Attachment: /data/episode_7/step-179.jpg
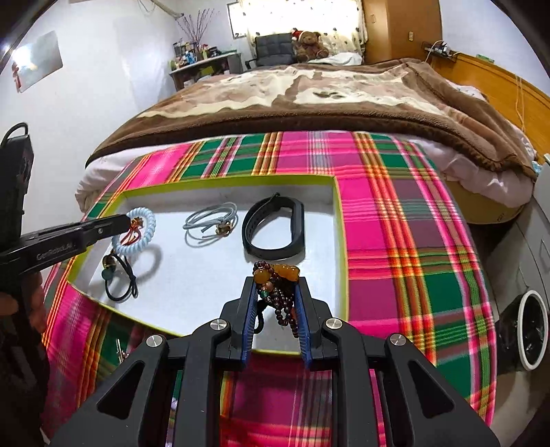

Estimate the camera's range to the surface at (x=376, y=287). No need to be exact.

0.14 metres

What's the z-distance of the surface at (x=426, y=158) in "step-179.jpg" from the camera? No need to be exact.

0.23 metres

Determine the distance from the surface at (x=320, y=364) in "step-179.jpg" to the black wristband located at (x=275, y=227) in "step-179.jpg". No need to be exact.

0.14 metres

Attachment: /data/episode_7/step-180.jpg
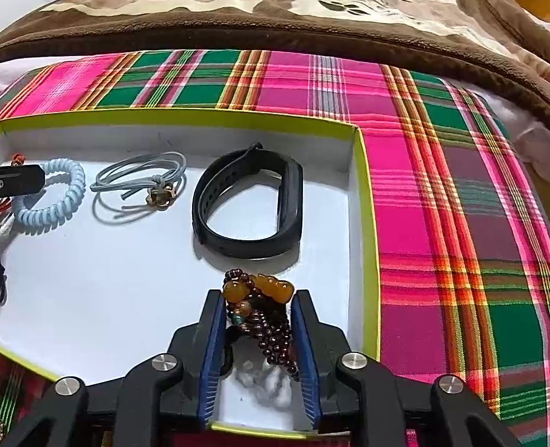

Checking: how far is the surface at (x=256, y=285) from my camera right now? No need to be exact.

0.12 metres

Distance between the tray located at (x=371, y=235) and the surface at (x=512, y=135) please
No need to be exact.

0.45 metres

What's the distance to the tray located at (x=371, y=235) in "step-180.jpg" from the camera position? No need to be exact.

0.13 metres

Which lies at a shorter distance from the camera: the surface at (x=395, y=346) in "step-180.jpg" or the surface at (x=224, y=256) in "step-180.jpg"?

the surface at (x=395, y=346) in "step-180.jpg"

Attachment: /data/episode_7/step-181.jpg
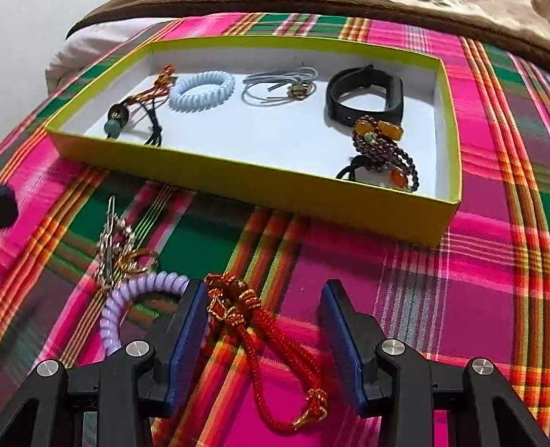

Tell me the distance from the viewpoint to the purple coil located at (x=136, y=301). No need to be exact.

0.14 metres

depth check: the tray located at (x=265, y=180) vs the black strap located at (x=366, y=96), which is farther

the black strap

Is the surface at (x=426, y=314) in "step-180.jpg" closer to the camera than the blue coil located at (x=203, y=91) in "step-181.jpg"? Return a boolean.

true

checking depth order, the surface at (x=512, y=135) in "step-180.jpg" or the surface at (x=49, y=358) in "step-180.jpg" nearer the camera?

the surface at (x=49, y=358) in "step-180.jpg"

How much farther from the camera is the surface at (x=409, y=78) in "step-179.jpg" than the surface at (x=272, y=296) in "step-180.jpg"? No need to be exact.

0.75 metres

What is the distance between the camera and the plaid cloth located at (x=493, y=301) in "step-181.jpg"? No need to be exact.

0.12 metres

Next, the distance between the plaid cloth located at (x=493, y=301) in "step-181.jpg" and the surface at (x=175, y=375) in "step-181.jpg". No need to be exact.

0.14 metres

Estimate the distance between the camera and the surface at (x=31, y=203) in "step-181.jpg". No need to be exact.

0.19 metres

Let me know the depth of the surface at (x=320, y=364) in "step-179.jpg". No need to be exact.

0.06 metres

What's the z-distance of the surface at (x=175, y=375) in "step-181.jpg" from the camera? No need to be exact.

0.07 metres

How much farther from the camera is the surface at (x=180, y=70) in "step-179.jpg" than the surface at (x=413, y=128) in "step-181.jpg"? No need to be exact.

1.51 metres

